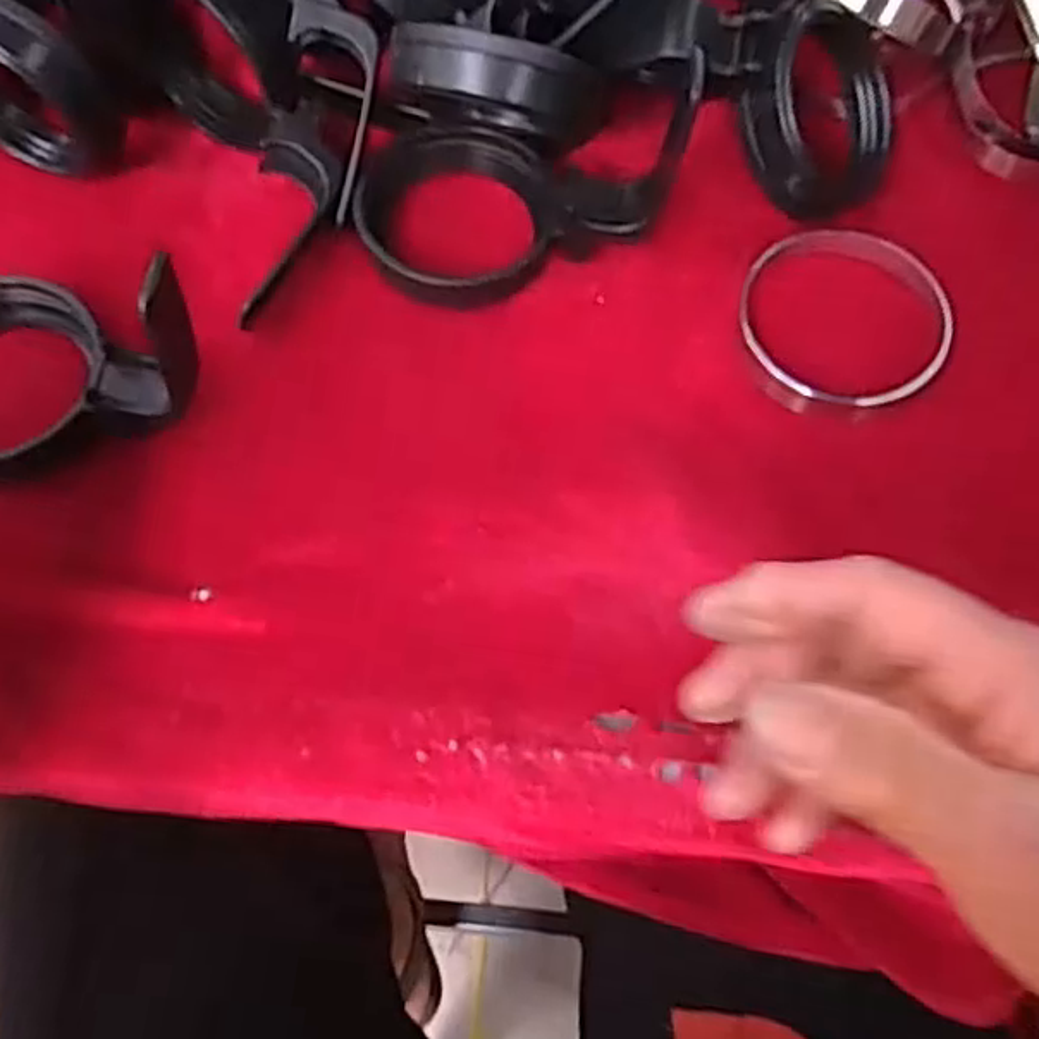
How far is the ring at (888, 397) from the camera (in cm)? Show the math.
Opposite edges: (737, 321), (956, 321)
Actual span ≈ 7.6 cm
Apparent span = 956 - 737 = 219 px
Focal length ≈ 1050 px
Distance = focal length × actual span / apparent span = 1050 × 7.6 / 219 = 36.4 cm
